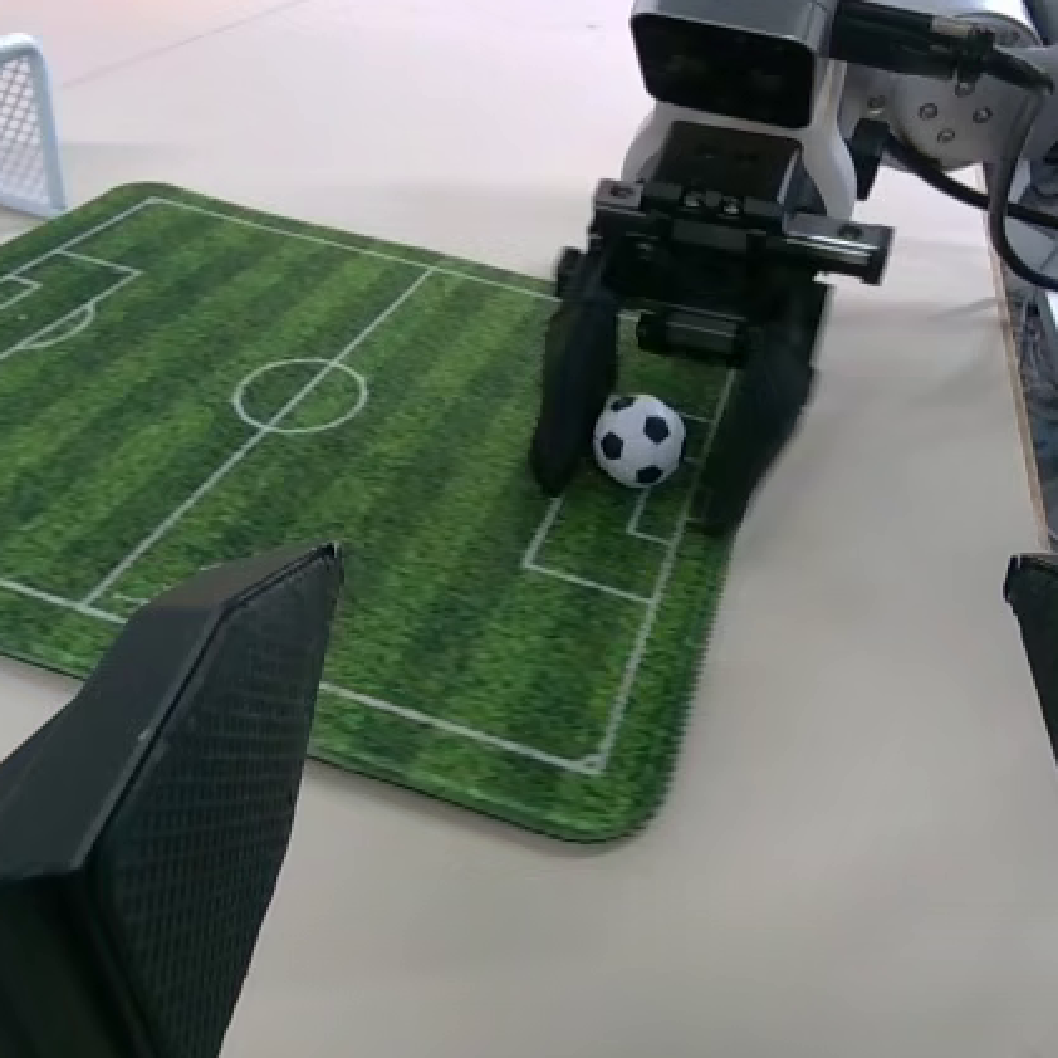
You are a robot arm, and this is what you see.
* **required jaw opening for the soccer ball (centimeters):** 2.2
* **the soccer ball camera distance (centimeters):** 24.3
